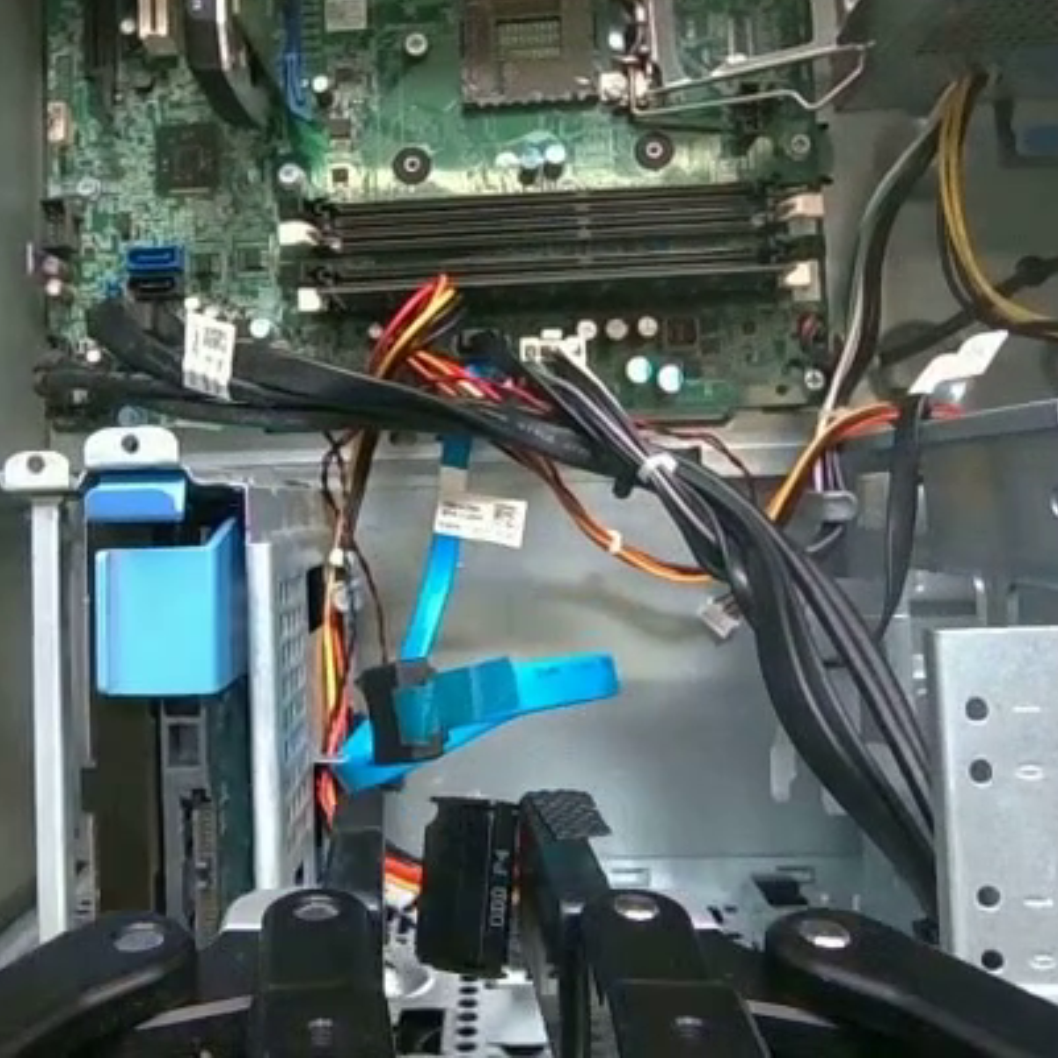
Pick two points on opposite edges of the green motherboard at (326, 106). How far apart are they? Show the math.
True size ≈ 23.9 cm
Opposite edges: (48, 106), (811, 106)
Size in the image = 811 - 48 = 763 px
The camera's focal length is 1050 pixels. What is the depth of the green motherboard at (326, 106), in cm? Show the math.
Depth = focal length × true size / size in the image = 1050 × 23.9 / 763 = 32.9 cm
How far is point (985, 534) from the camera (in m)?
0.221
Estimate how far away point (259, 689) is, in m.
0.196
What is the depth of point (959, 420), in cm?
22.2
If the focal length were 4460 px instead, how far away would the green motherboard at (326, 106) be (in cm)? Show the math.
Depth = focal length × true size / size in the image = 4460 × 23.9 / 763 = 139.7 cm
